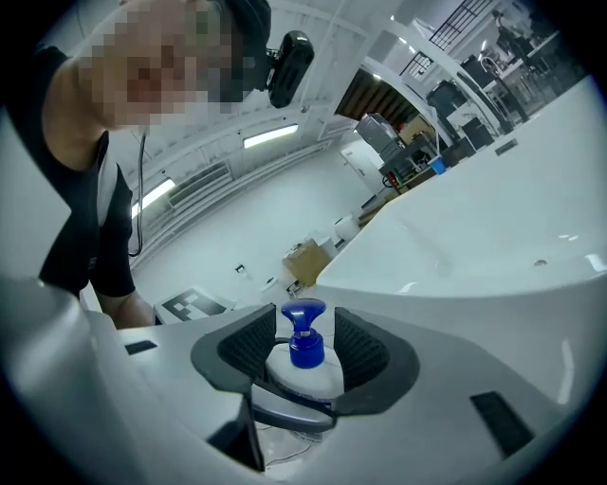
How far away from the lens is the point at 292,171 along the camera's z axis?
3779 mm

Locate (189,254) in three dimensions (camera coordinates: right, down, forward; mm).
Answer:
(-2530, 421, 2676)

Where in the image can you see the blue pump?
(303, 336)

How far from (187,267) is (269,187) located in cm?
273.6

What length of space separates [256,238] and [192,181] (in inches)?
69.68

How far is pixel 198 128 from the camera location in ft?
5.018

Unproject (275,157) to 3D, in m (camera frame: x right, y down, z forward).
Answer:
(-0.750, -2.119, 3.579)

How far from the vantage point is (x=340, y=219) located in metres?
3.804

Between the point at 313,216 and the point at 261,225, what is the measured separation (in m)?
1.319

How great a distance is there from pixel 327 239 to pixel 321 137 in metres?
2.907

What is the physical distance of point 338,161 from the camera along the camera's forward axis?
4322 millimetres

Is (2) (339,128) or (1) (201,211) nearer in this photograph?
(1) (201,211)

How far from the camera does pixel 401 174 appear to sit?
2570mm

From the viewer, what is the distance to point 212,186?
254.3 cm

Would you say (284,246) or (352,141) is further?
(352,141)

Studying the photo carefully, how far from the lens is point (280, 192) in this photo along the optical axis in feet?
11.629

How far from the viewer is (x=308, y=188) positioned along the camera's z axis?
12.407 ft

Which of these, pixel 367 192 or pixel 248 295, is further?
pixel 367 192
